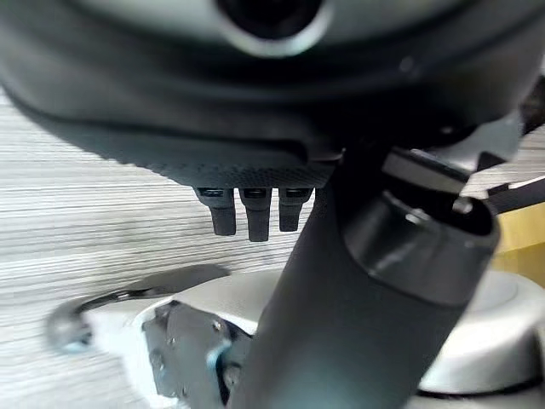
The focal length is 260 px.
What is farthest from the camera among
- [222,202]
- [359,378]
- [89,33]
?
[222,202]

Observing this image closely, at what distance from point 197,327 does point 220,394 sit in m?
0.03

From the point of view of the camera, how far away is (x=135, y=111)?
5.1 centimetres

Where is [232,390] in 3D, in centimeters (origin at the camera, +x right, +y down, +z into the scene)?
(-2.1, 7.2, 10.3)

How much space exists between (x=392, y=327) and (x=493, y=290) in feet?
0.17

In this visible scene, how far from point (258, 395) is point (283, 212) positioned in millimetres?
90

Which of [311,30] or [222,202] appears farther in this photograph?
[222,202]

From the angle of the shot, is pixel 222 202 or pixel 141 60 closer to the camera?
pixel 141 60

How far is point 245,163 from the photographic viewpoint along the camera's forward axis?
7.1 cm

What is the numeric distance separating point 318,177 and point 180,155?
0.137ft

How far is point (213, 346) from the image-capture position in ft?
0.39

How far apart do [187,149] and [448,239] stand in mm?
62

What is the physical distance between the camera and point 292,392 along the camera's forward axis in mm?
69

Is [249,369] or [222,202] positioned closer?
[249,369]

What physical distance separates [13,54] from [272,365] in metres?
0.09

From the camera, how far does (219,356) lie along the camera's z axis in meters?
0.12

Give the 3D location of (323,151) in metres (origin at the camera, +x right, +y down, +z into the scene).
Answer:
(0.010, -0.015, 0.063)

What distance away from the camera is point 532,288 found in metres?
0.09

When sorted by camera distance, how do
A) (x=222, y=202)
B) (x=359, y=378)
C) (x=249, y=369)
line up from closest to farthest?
(x=359, y=378) → (x=249, y=369) → (x=222, y=202)

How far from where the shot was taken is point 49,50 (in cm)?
4.0

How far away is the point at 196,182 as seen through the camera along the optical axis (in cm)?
9.3

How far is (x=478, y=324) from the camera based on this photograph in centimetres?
7.2

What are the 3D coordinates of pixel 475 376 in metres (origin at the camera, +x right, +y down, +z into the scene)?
(0.052, 0.045, 0.069)
